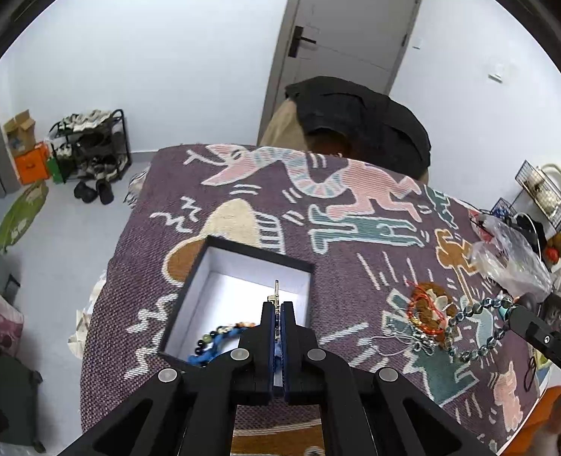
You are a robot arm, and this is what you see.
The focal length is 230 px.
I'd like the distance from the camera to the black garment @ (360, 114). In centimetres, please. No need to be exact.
58 centimetres
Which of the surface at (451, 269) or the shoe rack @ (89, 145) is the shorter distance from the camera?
the surface at (451, 269)
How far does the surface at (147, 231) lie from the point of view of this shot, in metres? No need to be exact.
0.26 metres
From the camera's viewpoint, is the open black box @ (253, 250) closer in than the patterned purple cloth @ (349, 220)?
yes
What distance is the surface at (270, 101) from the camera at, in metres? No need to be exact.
1.45 metres
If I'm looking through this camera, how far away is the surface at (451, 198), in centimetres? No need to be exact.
53 centimetres
